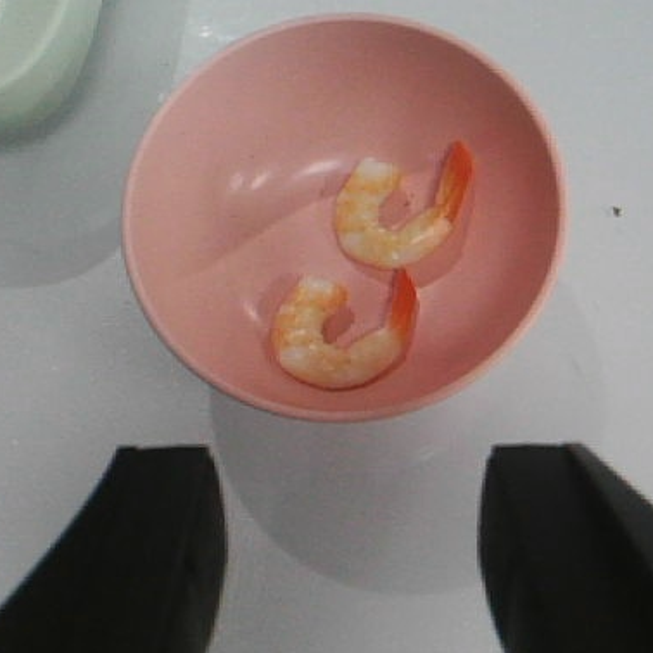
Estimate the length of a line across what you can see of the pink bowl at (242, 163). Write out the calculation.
Actual span ≈ 13.2 cm
Opposite edges: (123, 218), (562, 218)
Span in pixels = 562 - 123 = 439 px
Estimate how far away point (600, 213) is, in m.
0.316
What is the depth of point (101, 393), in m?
0.305
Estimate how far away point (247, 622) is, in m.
0.277
